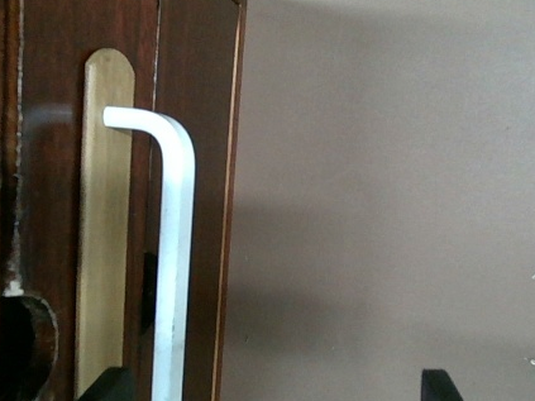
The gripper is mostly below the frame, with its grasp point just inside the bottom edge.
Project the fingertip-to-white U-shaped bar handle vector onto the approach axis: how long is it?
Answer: About 1.7 centimetres.
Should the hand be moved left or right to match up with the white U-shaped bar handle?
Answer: Left.
